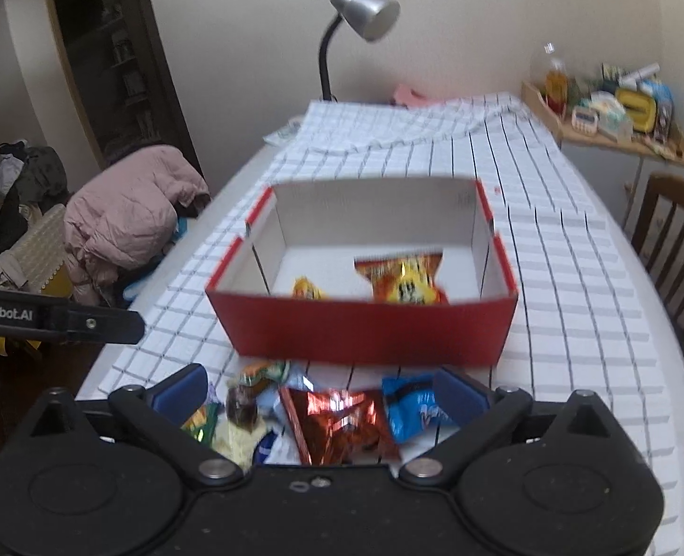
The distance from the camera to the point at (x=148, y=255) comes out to 99 cm.
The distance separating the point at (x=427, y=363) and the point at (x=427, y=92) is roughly 101 cm.
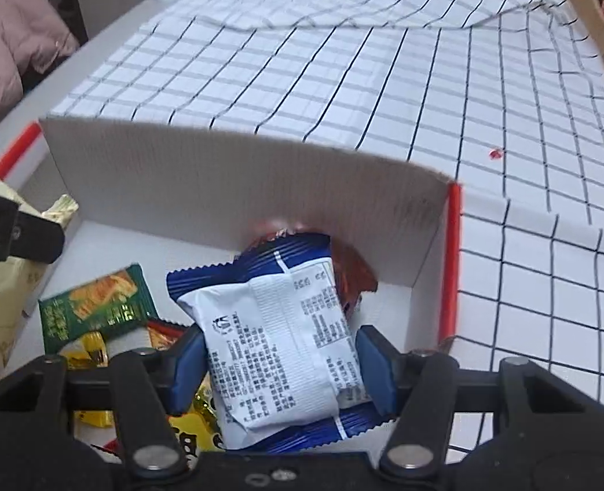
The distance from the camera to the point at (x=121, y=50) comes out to 51 cm.
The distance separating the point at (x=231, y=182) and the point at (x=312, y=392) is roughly 16 cm.
